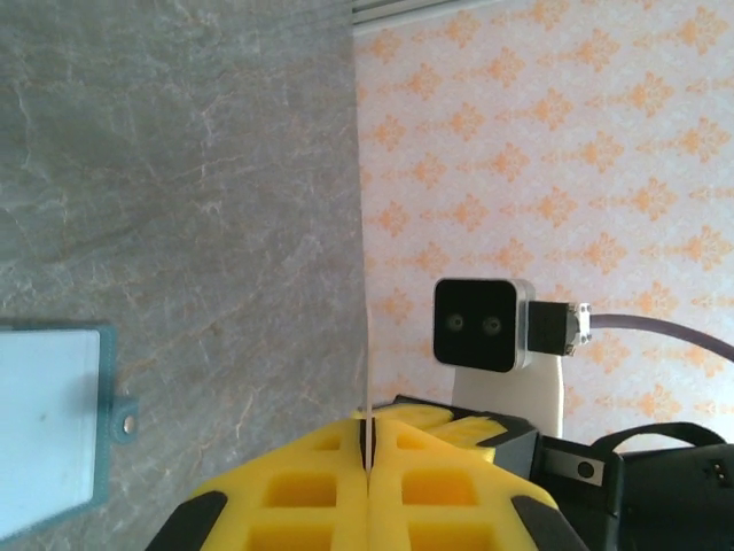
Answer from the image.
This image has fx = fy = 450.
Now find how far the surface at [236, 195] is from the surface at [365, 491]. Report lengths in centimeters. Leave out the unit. 37.1
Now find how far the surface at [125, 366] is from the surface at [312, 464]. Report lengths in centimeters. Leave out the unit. 26.0
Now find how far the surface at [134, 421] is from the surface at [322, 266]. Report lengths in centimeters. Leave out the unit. 30.9
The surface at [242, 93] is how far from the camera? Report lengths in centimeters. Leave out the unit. 41.4
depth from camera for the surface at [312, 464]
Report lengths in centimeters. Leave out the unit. 7.2
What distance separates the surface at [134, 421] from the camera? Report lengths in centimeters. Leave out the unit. 29.0
